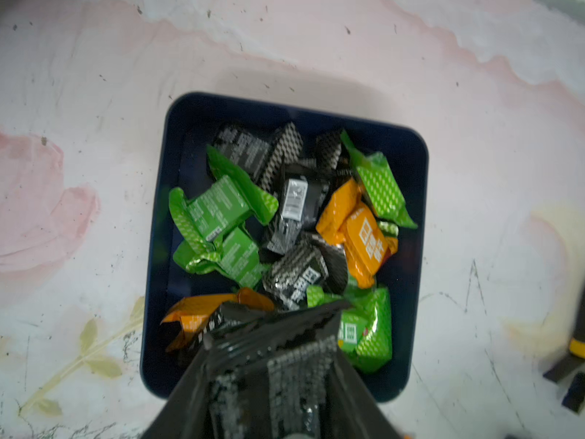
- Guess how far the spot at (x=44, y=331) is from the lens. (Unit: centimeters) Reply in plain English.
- About 18.0 cm.
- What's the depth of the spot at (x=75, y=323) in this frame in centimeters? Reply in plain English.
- The depth is 18.5 cm.
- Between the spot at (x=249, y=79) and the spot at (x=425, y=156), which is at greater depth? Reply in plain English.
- The spot at (x=249, y=79), I'd say.
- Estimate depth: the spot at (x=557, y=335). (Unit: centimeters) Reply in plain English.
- Roughly 29.3 cm.
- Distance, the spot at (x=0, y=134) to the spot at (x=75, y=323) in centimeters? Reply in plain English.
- About 15.2 cm apart.
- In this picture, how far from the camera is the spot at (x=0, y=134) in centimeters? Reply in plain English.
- About 16.9 cm from the camera.
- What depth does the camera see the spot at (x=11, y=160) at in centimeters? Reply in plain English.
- It's about 17.2 cm away.
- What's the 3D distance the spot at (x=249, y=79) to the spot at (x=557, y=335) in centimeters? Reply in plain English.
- roughly 40.0 cm
